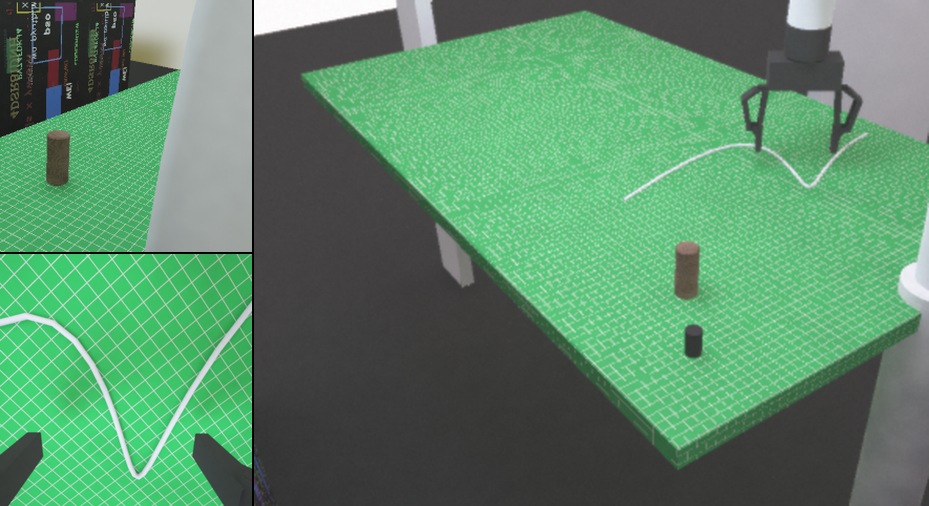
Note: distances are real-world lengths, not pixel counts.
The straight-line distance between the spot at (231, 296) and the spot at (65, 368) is 14.1 centimetres.
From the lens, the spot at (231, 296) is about 11.8 centimetres away.
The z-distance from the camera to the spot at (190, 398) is 13.5 centimetres.
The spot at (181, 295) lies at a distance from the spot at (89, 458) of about 15.8 centimetres.
